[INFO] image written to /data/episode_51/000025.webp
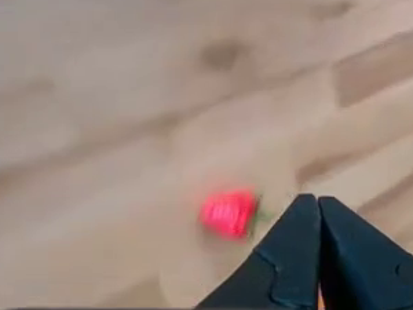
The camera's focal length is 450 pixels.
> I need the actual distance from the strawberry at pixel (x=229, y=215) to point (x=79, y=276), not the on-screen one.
9.3cm
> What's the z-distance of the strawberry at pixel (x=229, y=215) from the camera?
28.7cm
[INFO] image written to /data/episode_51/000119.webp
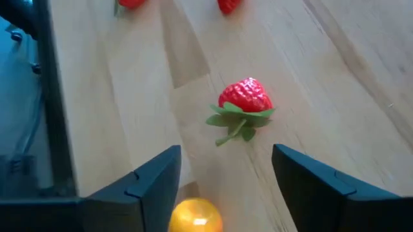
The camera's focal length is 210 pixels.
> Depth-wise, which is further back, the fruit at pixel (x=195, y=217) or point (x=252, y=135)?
Point (x=252, y=135)
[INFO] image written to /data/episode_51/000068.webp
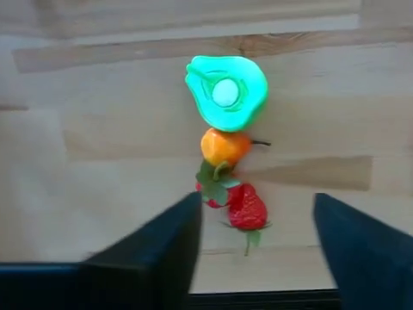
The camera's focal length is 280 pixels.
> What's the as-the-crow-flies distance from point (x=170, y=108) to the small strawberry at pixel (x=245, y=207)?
9.4cm
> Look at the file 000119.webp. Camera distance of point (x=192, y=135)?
14.7cm
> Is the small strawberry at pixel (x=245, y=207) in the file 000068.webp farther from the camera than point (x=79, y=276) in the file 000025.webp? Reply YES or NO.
NO
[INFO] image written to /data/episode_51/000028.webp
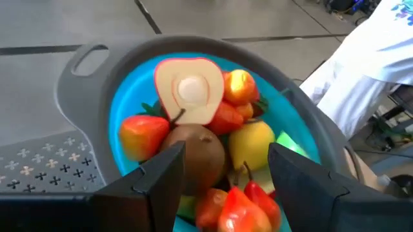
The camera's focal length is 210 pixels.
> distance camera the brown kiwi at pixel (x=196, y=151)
13.7cm
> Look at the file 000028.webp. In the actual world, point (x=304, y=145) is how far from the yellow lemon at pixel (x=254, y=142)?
6.0cm
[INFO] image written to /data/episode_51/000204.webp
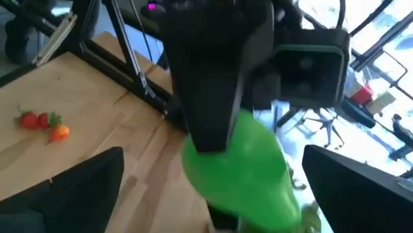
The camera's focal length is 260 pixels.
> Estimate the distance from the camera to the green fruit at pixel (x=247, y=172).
10.0cm
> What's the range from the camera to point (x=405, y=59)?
316.3cm
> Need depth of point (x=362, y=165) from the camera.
8.6cm
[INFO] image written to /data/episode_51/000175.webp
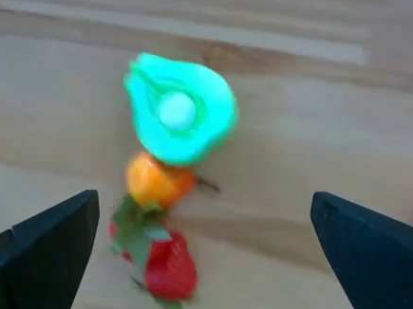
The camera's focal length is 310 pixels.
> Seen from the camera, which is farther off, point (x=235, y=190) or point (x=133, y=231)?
Point (x=235, y=190)
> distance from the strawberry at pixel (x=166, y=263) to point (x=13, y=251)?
11.8cm
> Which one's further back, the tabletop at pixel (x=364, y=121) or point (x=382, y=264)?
The tabletop at pixel (x=364, y=121)
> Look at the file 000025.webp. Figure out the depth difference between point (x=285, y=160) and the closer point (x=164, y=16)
5.2cm
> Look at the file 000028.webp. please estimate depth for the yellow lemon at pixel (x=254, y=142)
17.8cm
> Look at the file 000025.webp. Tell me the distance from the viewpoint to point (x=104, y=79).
26.7cm
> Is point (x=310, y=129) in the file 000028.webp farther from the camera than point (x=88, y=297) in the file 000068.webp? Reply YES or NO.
YES
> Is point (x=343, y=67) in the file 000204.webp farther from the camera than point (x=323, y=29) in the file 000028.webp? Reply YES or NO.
NO
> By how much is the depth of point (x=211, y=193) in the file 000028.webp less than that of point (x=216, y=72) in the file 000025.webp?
15.6cm
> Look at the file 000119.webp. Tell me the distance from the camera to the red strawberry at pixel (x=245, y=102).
11.9cm
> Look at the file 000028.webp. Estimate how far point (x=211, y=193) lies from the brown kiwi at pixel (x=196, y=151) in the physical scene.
3.4cm
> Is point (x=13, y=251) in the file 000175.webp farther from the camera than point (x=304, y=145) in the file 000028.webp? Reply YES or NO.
NO
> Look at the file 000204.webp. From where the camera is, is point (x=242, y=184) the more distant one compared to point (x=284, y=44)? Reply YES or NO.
NO
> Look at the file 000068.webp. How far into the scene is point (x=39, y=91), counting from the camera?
21.9cm
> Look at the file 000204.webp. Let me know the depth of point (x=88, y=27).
63.4cm
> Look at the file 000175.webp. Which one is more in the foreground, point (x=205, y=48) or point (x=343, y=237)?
Point (x=343, y=237)
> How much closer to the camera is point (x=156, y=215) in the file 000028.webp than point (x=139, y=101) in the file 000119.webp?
10.1cm
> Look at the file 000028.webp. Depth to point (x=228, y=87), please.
18.2cm
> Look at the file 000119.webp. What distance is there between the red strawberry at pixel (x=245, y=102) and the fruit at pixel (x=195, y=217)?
6.9cm
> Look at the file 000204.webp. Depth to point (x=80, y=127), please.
53.5cm
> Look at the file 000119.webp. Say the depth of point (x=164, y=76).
16.5cm
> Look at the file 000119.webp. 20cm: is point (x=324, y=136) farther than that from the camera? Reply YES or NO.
NO
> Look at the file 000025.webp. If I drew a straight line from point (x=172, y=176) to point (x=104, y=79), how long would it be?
7.3cm
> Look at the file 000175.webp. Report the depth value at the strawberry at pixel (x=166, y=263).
16.8cm
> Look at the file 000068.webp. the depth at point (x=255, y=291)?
26.0cm
